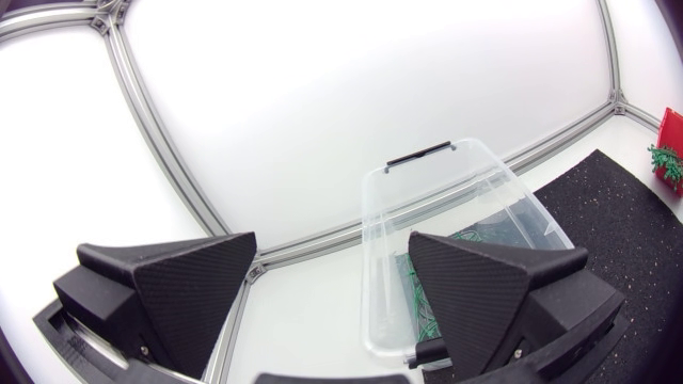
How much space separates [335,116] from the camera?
440mm

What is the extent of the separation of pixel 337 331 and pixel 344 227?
0.762 ft

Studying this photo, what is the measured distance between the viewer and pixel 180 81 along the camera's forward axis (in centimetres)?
40.0

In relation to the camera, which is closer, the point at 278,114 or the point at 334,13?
the point at 334,13

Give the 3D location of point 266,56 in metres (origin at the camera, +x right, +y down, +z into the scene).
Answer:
(-0.117, -0.212, 0.388)

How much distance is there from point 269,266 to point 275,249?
47 mm

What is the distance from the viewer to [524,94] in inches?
15.95

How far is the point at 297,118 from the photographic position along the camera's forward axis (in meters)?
0.441

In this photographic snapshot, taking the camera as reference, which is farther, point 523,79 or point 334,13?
point 523,79

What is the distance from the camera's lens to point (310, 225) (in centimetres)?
54.9

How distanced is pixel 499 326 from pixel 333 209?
0.496 metres

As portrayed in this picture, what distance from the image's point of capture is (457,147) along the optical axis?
1.086 feet

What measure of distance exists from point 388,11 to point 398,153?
0.277 m

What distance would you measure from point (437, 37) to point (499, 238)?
35.9cm

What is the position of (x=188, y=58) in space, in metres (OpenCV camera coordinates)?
(-0.284, -0.230, 0.380)

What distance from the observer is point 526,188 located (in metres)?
0.190

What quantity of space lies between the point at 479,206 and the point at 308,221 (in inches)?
14.23

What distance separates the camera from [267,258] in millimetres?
541

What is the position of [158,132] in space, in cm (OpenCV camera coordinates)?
(-36.8, -8.8, 41.5)

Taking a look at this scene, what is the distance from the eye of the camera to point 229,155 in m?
0.473

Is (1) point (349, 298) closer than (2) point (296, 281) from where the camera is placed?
Yes
